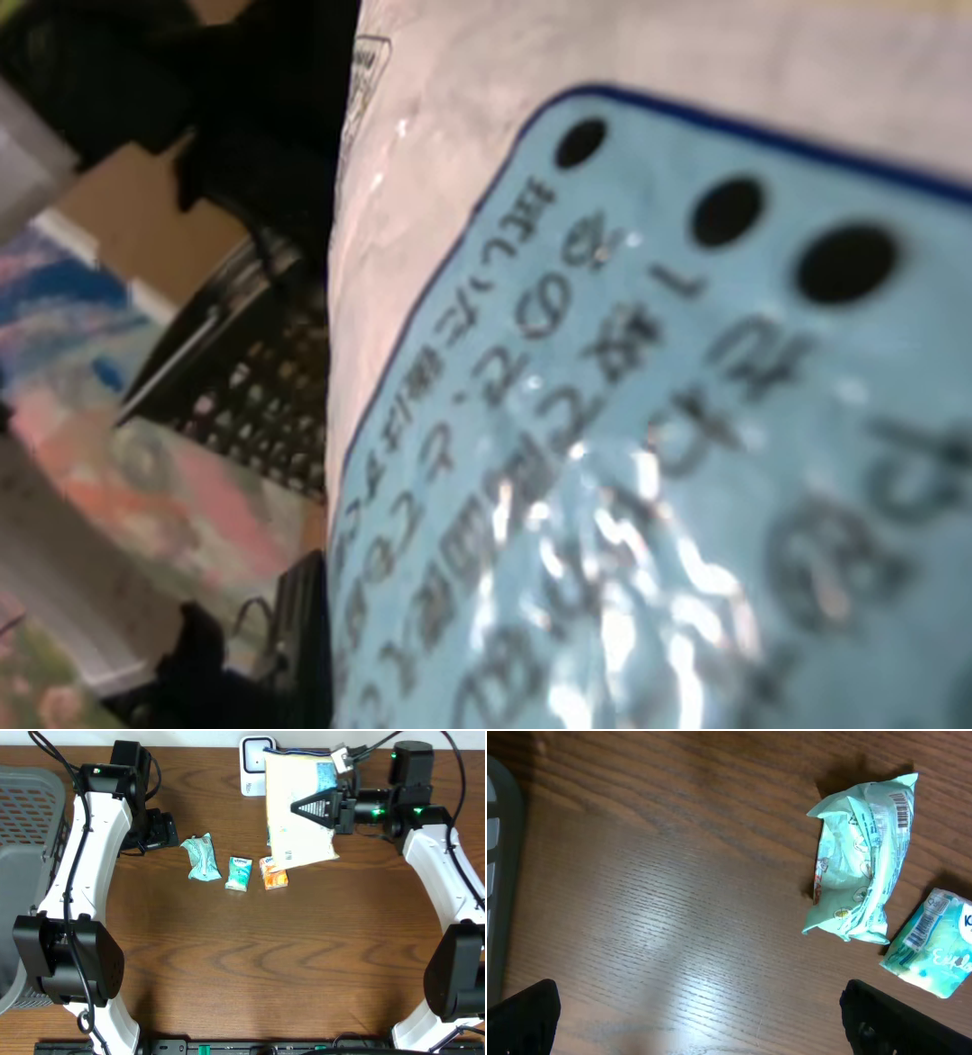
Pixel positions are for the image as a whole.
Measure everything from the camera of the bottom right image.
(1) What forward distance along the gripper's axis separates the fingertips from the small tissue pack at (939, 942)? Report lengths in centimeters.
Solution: 10.4 centimeters or so.
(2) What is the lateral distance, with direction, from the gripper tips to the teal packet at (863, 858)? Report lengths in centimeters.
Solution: 11.0 centimeters right to line up with the teal packet at (863, 858).
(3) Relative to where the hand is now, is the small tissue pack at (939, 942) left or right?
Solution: Right for the small tissue pack at (939, 942).
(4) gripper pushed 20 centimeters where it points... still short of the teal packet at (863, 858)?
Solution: no
